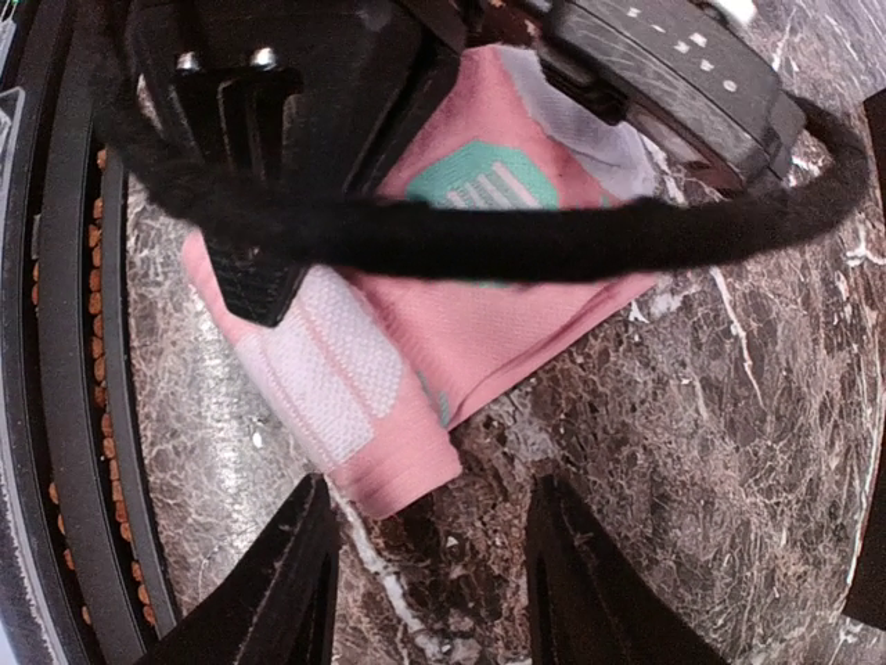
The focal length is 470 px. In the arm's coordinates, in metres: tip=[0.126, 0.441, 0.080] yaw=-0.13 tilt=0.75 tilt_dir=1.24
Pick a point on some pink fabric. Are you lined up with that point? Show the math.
Pink fabric: pixel (465, 340)
Spot straight below the gripper: (414, 476)
Error right in the image ≈ 0.020 m
Error up in the image ≈ 0.036 m
Image right, in the arm's axes = (cos(yaw), sin(yaw)) = (cos(-0.13), sin(-0.13)) = (0.992, -0.130)
Image up, in the arm's axes = (-sin(yaw), cos(yaw)) = (0.130, 0.992)
Move = error right * image right + error up * image up = 0.020 * (0.992, -0.130) + 0.036 * (0.130, 0.992) = (0.025, 0.033) m
Target = tip + move = (0.126, 0.441) + (0.025, 0.033) = (0.151, 0.474) m
Distance to move = sqrt(0.025^2 + 0.033^2) = 0.041 m
Lined up (within 0.02 m)? 0.041 >= 0.02, so no
